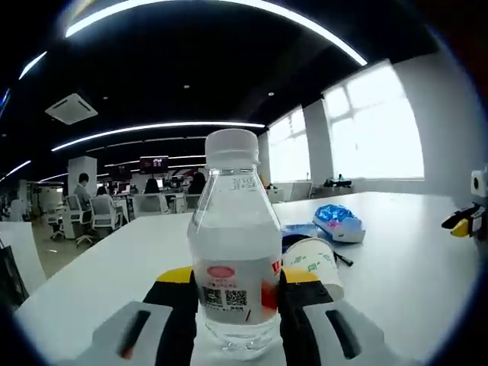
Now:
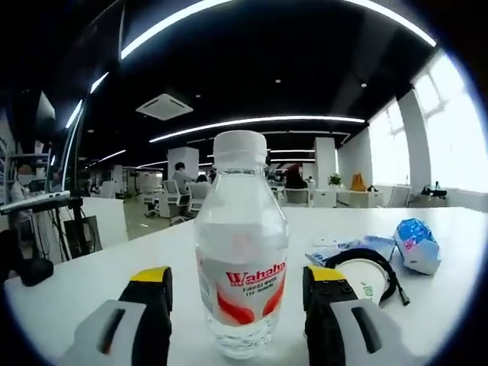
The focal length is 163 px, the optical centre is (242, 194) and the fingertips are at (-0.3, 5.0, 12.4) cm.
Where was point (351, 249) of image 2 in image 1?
[285, 236]
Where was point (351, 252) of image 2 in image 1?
[290, 237]
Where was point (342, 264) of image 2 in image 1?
[294, 245]
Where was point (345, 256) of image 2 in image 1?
[290, 240]
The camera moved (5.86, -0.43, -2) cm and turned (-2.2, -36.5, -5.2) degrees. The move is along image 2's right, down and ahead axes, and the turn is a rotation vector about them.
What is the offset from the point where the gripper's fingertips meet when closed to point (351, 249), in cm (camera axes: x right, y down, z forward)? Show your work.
In image 1: (285, 236)
Lens distortion: too large to triangulate
Depth ≈ 22.4 cm
Right of the camera ≈ 18.9 cm
Down from the camera ≈ 9.5 cm
Offset = (right, down, depth) - fingertips = (18.9, 9.5, 22.4) - (-0.3, 5.0, 12.4) = (19.2, 4.5, 10.0) cm
Between the fingers? no
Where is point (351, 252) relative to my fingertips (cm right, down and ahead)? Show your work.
In image 1: (290, 237)
Lens distortion: too large to triangulate
Depth ≈ 22.0 cm
Right of the camera ≈ 18.8 cm
Down from the camera ≈ 9.8 cm
Offset = (right, down, depth) - fingertips = (18.8, 9.8, 22.0) - (-0.3, 5.0, 12.4) = (19.1, 4.8, 9.6) cm
Between the fingers? no
